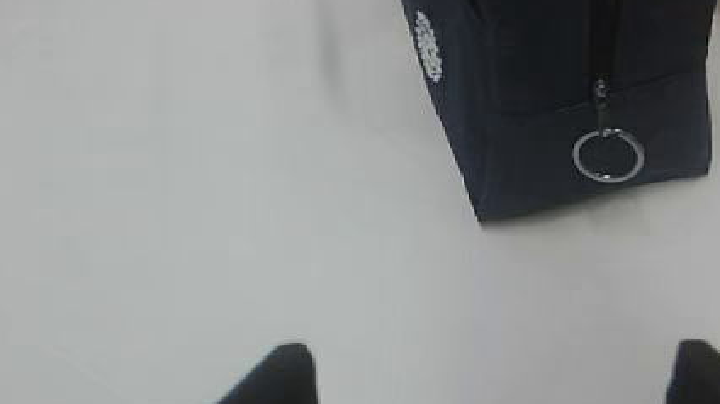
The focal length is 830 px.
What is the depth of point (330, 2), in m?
0.529
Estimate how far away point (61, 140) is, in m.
0.489
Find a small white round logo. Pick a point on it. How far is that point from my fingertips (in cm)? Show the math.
Where the fingertips would meet: pixel (490, 400), depth ~ 12.0 cm
Small white round logo: pixel (430, 73), depth ~ 43.4 cm
Forward = object depth - fingertip depth = 43.4 - 12.0 = 31.4 cm
Right of the fingertips ~ -2.5 cm
Down from the fingertips ~ -8.8 cm
Distance = sqrt(forward**2 + right**2 + down**2) = sqrt(31.4**2 + (-2.5)**2 + (-8.8)**2) = 32.7 cm
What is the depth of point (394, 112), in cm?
46.9
